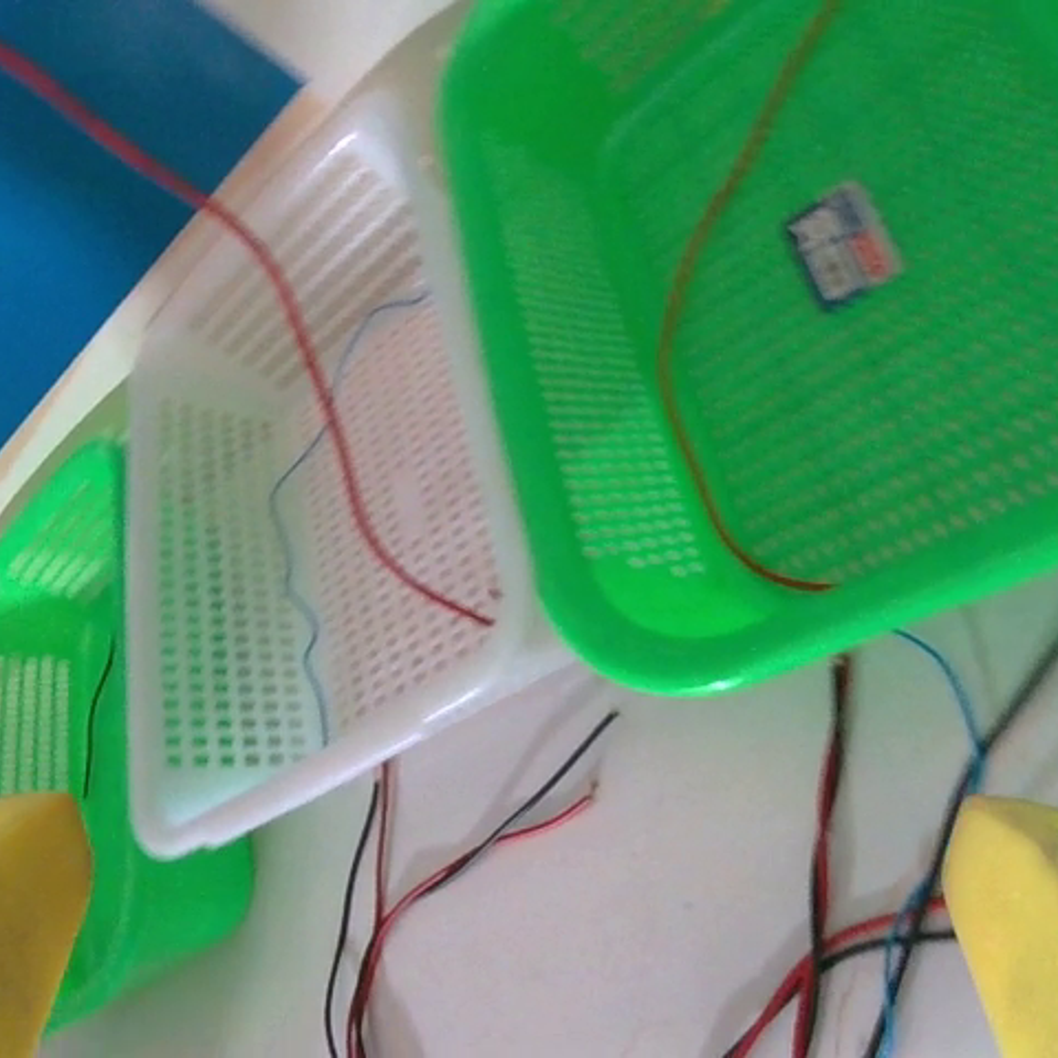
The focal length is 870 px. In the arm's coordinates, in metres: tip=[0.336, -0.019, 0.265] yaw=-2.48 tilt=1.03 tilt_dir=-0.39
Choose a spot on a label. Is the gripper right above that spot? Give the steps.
Label: pixel (840, 236)
Spot straight below the gripper: (1016, 862)
Offset right in the image ≈ -0.020 m
Offset up in the image ≈ 0.248 m
Image right, in the arm's axes = (cos(yaw), sin(yaw)) = (cos(-2.48), sin(-2.48)) = (-0.789, -0.614)
Image up, in the arm's axes = (-sin(yaw), cos(yaw)) = (0.614, -0.789)
Move = offset right · image right + offset up · image up = -0.020 · (-0.789, -0.614) + 0.248 · (0.614, -0.789) = (0.168, -0.183) m
New position = tip + move = (0.336, -0.019) + (0.168, -0.183) = (0.504, -0.202) m
Distance to move = √(0.168² + (-0.183)²) = 0.248 m
Lined up (within 0.02 m)? 0.248 ≥ 0.02, so no
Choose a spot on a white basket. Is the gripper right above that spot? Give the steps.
White basket: pixel (236, 743)
Spot straight below the gripper: (1016, 862)
Offset right in the image ≈ -0.354 m
Offset up in the image ≈ 0.059 m
Image right, in the arm's axes = (cos(yaw), sin(yaw)) = (cos(-2.48), sin(-2.48)) = (-0.789, -0.614)
Image up, in the arm's axes = (-sin(yaw), cos(yaw)) = (0.614, -0.789)
Move = offset right · image right + offset up · image up = -0.354 · (-0.789, -0.614) + 0.059 · (0.614, -0.789) = (0.316, 0.171) m
New position = tip + move = (0.336, -0.019) + (0.316, 0.171) = (0.652, 0.152) m
Distance to move = √(0.316² + 0.171²) = 0.359 m
Lined up (within 0.02 m)? 0.359 ≥ 0.02, so no
